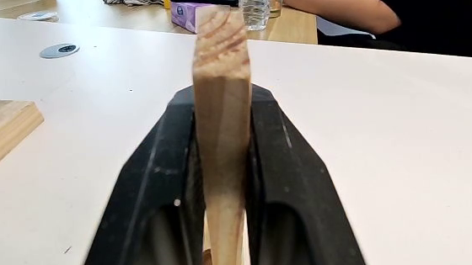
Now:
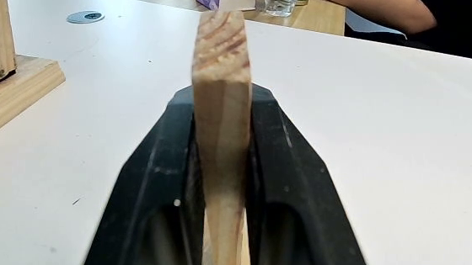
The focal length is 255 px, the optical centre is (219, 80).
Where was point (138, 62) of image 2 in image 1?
[119, 92]
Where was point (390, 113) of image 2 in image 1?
[368, 115]
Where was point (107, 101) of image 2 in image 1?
[90, 137]
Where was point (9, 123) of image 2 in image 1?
out of view
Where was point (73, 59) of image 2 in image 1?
[51, 96]
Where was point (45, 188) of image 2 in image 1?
[34, 241]
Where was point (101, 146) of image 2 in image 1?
[89, 187]
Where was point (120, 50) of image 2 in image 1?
[100, 82]
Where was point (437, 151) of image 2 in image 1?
[416, 147]
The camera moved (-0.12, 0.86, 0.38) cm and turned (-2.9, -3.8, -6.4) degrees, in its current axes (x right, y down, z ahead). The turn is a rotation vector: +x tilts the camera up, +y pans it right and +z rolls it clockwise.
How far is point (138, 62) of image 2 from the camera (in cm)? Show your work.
In image 1: (119, 92)
Lens distortion: small
Corrected for the turn = (119, 92) rotated by (2.9, 3.8, 6.4) degrees = (138, 69)
Shift in y = 69 - 62 = 7 px, too small to triangulate
Depth ~ 31.5 cm
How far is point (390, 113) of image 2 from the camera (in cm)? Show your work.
In image 1: (368, 115)
Lens distortion: small
Corrected for the turn = (368, 115) rotated by (2.9, 3.8, 6.4) degrees = (386, 121)
Shift in y = 121 - 113 = 8 px, too small to triangulate
Depth ~ 25.3 cm
